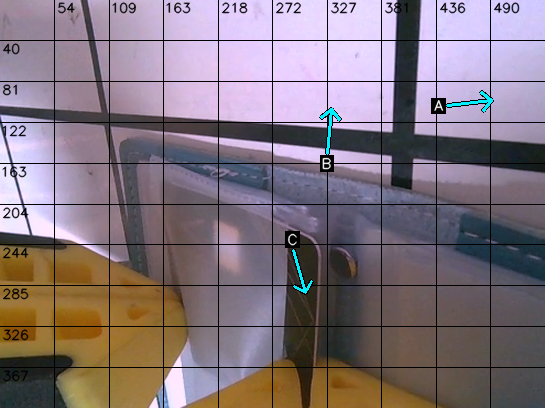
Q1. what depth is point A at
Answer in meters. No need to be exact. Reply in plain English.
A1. Around 0.06 metres.

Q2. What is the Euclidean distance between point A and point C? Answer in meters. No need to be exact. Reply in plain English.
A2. They're about 0.05 metres apart.

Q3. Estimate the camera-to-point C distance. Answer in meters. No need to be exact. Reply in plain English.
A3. Its depth is about 0.08 metres.

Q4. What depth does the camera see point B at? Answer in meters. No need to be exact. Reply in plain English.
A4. 0.08 metres or so.

